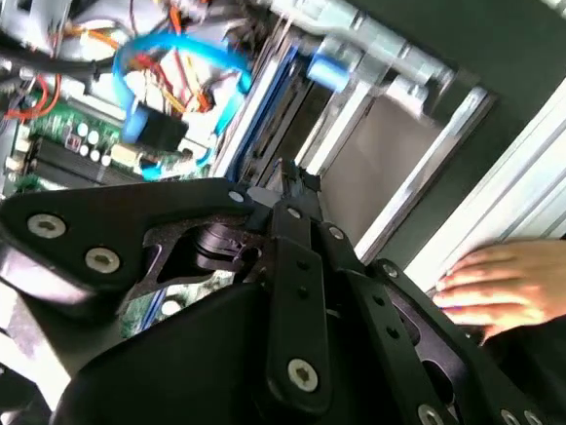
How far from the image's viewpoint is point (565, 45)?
0.147 meters

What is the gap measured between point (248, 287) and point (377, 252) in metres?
0.115

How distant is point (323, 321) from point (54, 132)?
309 millimetres

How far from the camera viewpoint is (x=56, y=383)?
0.202ft

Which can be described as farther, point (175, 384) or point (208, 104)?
point (208, 104)

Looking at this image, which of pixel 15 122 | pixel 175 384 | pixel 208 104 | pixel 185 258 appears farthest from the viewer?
pixel 15 122

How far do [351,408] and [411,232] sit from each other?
126mm

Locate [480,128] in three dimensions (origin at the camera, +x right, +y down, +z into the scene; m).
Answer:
(0.082, -0.035, 0.162)

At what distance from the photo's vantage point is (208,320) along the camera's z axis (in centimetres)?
7.5

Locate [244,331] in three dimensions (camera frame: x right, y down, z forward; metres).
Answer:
(-0.008, 0.024, 0.076)

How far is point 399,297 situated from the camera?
0.373 feet

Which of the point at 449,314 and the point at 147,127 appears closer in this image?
the point at 147,127

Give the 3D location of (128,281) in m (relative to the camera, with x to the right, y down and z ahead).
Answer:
(-0.028, 0.012, 0.068)

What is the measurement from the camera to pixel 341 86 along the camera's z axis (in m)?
0.160

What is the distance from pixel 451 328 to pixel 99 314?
0.090m

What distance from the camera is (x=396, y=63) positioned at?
152 mm

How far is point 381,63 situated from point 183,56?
0.421ft

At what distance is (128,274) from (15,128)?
31.3 centimetres

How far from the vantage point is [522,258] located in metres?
0.396

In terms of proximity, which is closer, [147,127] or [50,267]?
[50,267]

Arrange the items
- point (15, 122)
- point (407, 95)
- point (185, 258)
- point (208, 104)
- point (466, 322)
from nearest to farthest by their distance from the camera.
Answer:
point (185, 258) < point (407, 95) < point (208, 104) < point (15, 122) < point (466, 322)

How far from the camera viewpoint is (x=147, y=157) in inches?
12.43

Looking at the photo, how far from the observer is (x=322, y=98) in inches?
6.75
